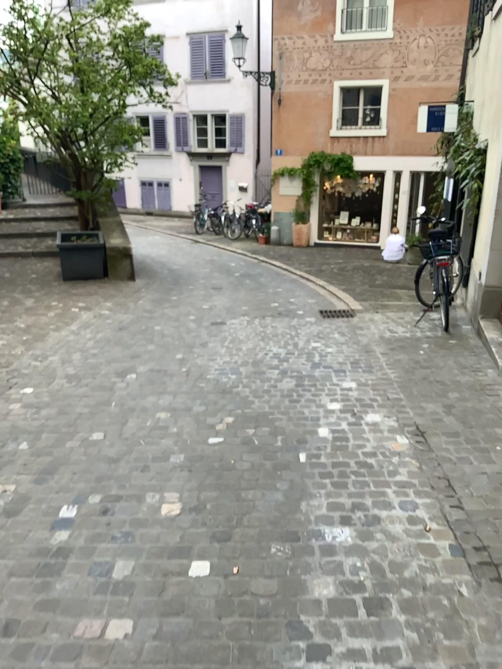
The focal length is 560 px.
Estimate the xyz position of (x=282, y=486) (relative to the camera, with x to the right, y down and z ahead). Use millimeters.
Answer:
(164, 804, 2838)

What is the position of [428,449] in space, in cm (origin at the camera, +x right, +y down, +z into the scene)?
(101, 69, 318)

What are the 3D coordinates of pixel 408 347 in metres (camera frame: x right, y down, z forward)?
(1.40, 0.18, 4.99)

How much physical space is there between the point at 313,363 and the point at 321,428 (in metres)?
1.25

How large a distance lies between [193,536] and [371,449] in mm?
1211

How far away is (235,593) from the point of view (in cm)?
210

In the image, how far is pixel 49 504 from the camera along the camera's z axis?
272 centimetres

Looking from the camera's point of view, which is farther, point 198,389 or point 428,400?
point 198,389

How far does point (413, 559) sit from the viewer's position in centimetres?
227

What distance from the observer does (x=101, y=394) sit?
13.4 feet

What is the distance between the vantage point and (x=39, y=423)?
3645mm

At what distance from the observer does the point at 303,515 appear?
2588mm

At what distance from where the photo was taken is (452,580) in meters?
2.15

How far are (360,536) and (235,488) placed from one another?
2.27ft

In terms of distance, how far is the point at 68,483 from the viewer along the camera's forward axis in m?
2.92

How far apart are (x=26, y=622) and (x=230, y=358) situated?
302cm

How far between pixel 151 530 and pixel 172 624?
0.58m

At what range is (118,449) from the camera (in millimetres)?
3273

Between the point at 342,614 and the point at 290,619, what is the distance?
0.19 metres

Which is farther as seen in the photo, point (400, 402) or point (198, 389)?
point (198, 389)
